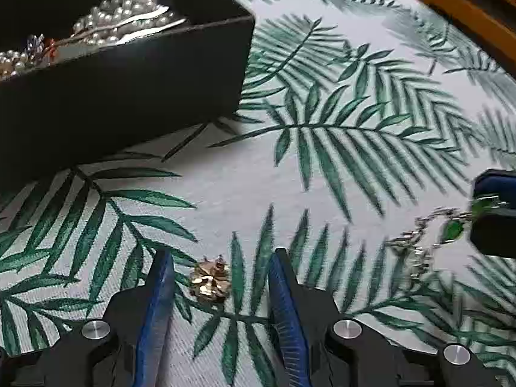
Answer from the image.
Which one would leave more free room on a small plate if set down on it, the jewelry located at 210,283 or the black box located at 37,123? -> the jewelry
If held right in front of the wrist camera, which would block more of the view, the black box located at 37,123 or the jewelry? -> the black box
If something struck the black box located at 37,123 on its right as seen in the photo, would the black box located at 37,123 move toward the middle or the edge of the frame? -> the edge
